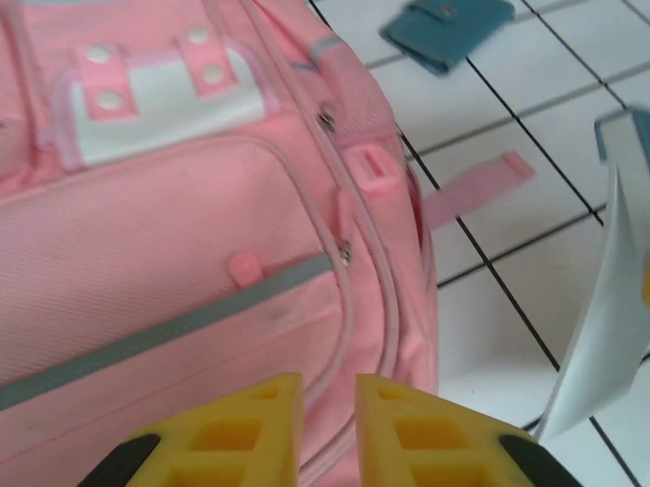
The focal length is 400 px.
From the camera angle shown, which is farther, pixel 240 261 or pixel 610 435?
pixel 610 435

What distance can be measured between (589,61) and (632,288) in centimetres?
31.5

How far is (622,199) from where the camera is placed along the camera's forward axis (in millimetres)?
142

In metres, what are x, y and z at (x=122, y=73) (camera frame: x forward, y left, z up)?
(0.224, 0.113, 0.097)

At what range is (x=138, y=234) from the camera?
0.617 ft

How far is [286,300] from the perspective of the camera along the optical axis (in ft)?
0.58

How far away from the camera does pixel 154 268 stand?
0.18 meters

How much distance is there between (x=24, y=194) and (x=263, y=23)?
195mm

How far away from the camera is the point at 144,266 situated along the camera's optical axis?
0.18 meters

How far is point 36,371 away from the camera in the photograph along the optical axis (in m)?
0.16

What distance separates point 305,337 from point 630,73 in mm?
401

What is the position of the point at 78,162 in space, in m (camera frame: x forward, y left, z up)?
(0.202, 0.124, 0.042)

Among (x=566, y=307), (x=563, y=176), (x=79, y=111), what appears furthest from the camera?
(x=563, y=176)

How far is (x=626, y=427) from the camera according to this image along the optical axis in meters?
0.24

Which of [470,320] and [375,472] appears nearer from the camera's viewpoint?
[375,472]

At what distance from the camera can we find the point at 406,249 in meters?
0.22

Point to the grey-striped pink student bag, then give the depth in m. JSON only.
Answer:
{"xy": [153, 254], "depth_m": 0.185}

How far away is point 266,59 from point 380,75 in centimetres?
13.0
